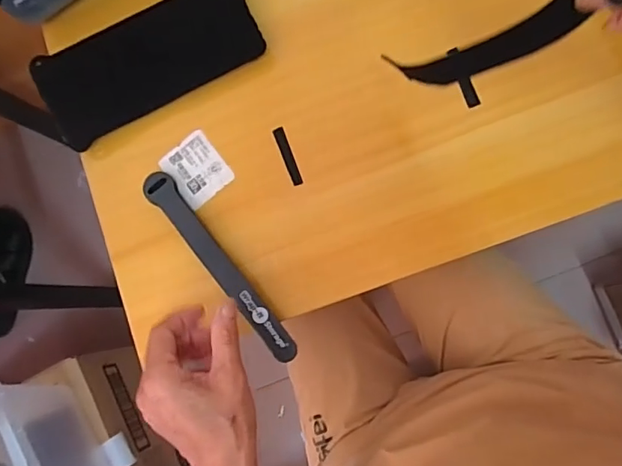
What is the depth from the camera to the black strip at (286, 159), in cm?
44.1
